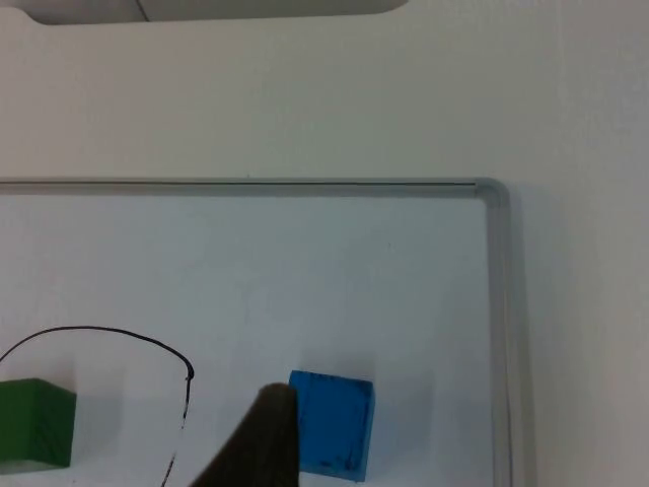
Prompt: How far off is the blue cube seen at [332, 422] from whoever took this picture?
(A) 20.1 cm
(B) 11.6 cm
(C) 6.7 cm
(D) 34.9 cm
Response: D

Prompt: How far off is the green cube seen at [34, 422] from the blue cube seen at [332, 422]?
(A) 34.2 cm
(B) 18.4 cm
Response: B

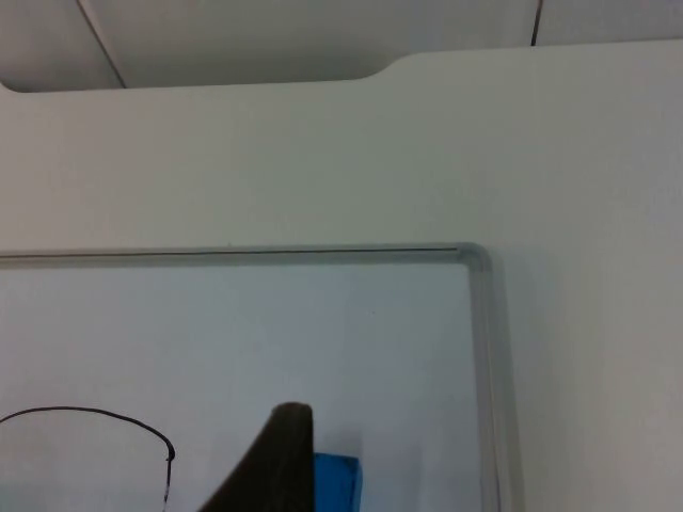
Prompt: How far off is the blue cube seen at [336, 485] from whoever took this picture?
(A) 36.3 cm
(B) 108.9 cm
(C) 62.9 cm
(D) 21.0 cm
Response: A

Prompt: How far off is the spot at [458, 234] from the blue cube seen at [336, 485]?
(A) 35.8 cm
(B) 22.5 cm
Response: B

